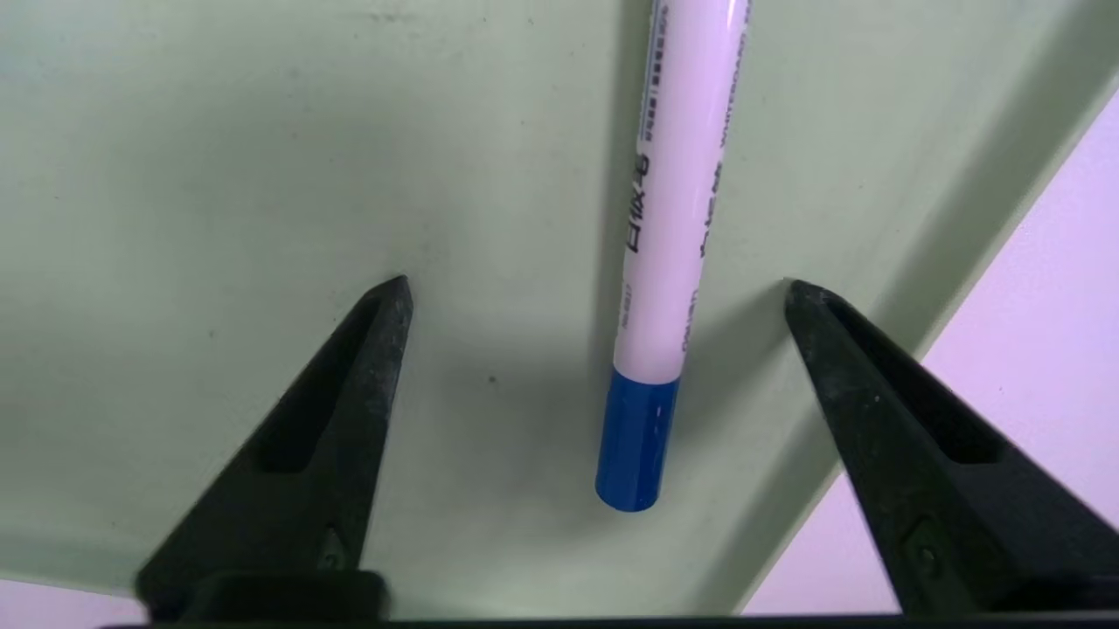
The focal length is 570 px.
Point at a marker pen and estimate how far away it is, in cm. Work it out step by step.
Location: (669, 218)
Edge pixels: (626, 248), (703, 257)
Size in pixels = √((703 - 626)² + (257 - 248)²) = 78 px
Actual size ≈ 1.5 cm
Distance = focal length × actual size / size in pixels = 570 × 1.5 / 78 = 11.0 cm
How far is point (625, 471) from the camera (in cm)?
13.1
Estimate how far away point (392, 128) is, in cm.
10.7
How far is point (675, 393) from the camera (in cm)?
12.4
